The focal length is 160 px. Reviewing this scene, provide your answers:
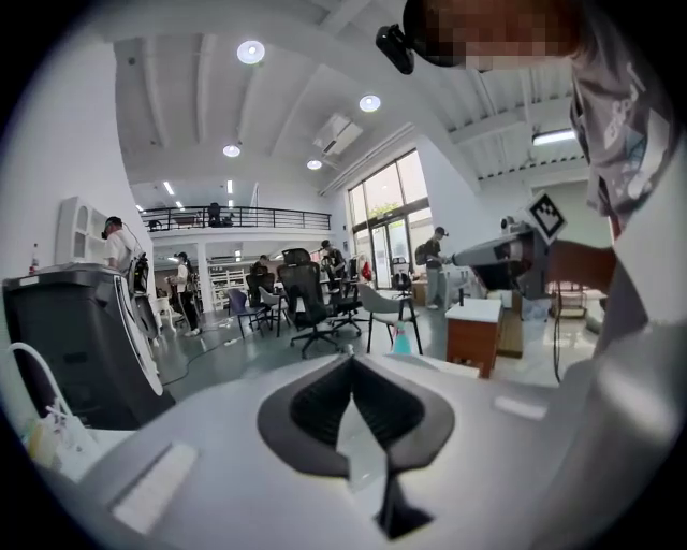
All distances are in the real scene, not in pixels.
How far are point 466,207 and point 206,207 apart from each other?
7823 mm

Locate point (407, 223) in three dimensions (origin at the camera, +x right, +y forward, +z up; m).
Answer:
(1.801, 4.728, 1.594)

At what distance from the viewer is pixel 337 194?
22.084 ft

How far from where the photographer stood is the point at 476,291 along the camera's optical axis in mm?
3059

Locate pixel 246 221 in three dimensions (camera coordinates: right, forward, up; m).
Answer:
(-3.807, 5.260, 1.990)

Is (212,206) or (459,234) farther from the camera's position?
(212,206)

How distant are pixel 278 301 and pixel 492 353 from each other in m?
2.58

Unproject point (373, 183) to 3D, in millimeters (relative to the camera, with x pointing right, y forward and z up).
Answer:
(896, 5561, 3465)

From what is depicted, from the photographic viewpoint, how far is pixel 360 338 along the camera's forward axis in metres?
2.03

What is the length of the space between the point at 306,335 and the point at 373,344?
849 millimetres

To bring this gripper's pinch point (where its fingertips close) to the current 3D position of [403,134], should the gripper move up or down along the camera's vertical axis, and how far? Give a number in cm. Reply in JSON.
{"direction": "up", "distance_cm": 410.7}

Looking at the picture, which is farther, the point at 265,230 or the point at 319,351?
the point at 265,230

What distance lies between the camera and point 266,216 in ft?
19.00

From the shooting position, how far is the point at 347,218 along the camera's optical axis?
21.149 ft

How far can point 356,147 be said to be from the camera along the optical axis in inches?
193.01

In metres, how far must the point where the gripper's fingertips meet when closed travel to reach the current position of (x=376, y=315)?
1.54

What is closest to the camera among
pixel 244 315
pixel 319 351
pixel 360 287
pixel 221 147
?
pixel 360 287

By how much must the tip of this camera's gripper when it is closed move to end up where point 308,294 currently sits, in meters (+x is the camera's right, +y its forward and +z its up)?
(-0.445, 1.603, -0.158)

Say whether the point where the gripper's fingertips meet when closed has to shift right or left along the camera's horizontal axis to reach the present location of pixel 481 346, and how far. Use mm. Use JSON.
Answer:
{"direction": "right", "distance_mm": 1022}

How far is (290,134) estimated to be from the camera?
436.6 centimetres

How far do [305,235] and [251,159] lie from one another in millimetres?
3815

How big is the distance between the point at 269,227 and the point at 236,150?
286.6 cm

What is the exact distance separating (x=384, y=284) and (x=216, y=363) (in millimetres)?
5148

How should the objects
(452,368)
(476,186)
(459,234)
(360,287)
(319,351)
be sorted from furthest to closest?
(459,234) > (476,186) > (319,351) > (360,287) > (452,368)

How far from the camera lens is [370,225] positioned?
19.151 ft

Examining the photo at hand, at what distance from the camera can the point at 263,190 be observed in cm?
559.3

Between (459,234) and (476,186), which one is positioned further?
(459,234)
